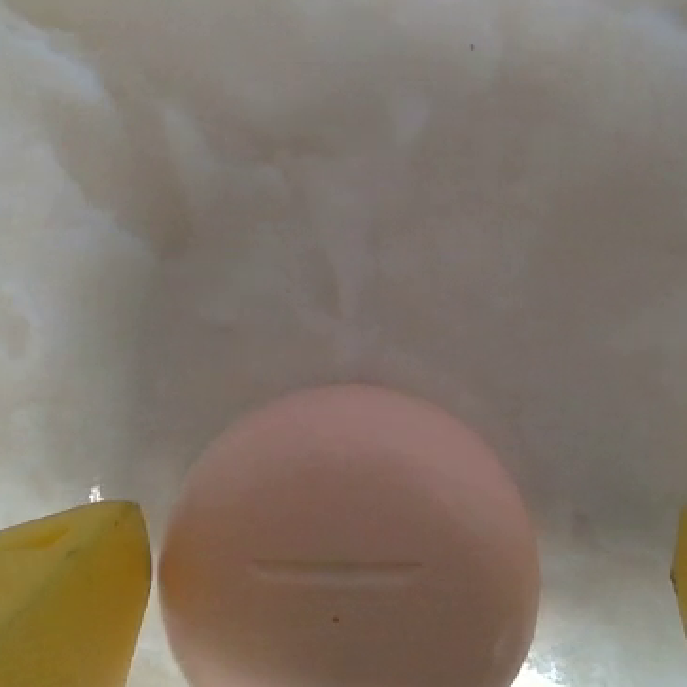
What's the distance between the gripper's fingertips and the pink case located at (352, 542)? 0.8 centimeters
